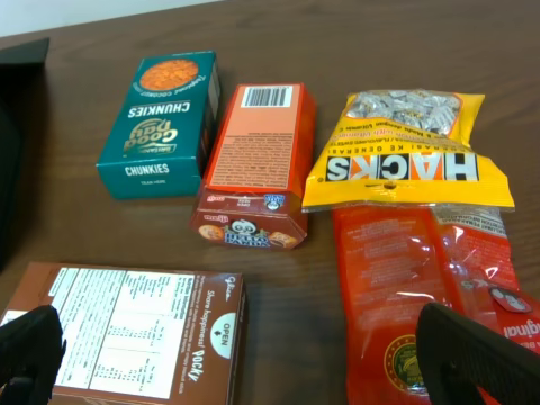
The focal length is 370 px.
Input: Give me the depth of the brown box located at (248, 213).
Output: 23.3 centimeters
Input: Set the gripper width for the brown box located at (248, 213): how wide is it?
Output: 7.0 centimeters
